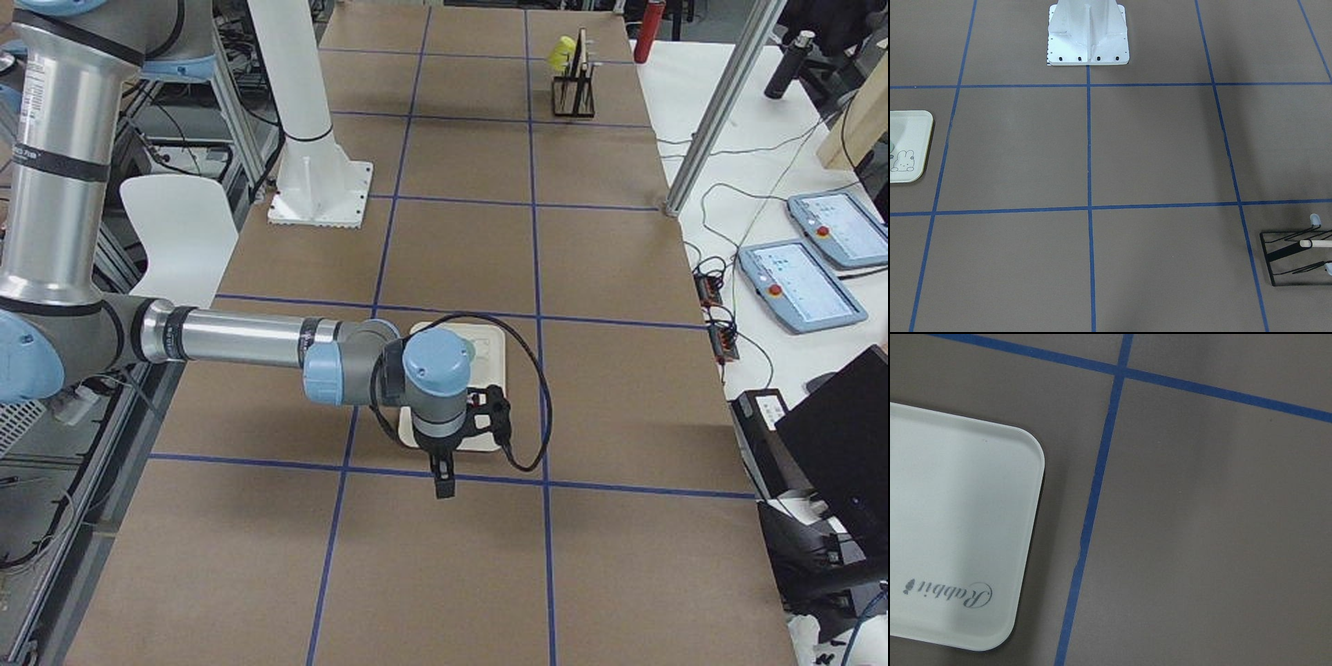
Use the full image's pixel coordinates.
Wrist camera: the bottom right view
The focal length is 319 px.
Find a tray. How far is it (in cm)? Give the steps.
Position in the image: (952, 514)
Edges: (928, 641), (970, 419)
Size in the image = √((970 − 928)² + (641 − 419)²) = 226 px
Actual size ≈ 22.7 cm
Depth = focal length × actual size ÷ size in the image = 319 × 22.7 ÷ 226 = 32.0 cm
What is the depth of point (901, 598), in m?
0.321
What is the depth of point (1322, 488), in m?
0.333
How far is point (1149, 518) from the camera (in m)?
0.329
